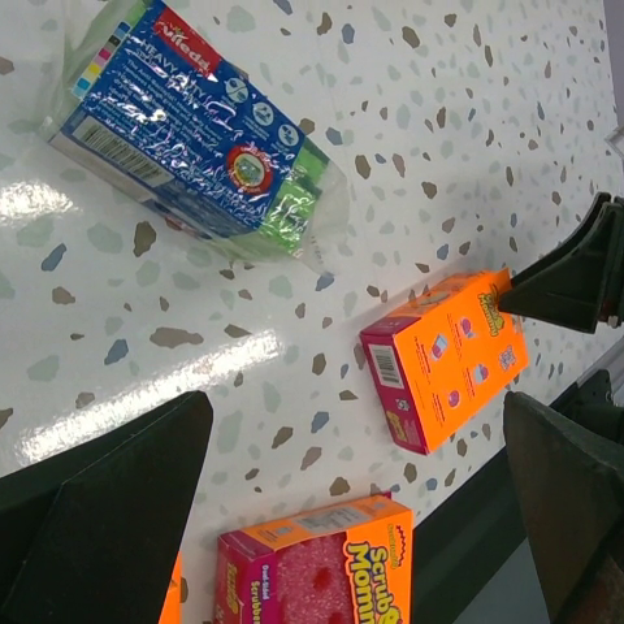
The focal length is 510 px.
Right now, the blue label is 6 inches from the gripper tips.
